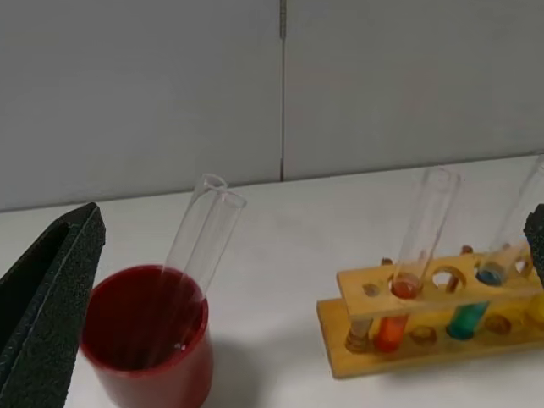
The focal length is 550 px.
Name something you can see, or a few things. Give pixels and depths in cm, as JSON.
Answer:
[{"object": "red tube", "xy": [393, 328], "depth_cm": 38.4}]

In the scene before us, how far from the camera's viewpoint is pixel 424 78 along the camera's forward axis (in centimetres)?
50.0

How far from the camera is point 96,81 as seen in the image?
0.451 m

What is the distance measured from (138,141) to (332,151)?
0.617ft

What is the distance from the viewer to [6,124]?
46.5 cm

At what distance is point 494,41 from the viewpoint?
48.4cm

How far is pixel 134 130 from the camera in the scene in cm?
49.2

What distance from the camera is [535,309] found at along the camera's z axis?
41.6 centimetres

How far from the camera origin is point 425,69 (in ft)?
1.622

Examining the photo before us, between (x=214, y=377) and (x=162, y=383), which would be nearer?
(x=162, y=383)

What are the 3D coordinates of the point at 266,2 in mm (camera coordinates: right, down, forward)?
(-4, -154, 427)

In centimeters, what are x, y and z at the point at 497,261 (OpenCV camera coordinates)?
(14.8, 3.8, 35.6)

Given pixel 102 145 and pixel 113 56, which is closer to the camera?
pixel 113 56

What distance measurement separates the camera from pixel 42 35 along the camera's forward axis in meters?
0.416

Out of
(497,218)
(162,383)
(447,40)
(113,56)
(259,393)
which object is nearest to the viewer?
(162,383)

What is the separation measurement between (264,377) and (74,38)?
11.62 inches

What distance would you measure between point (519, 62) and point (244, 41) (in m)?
0.254

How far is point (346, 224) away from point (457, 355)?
0.161m
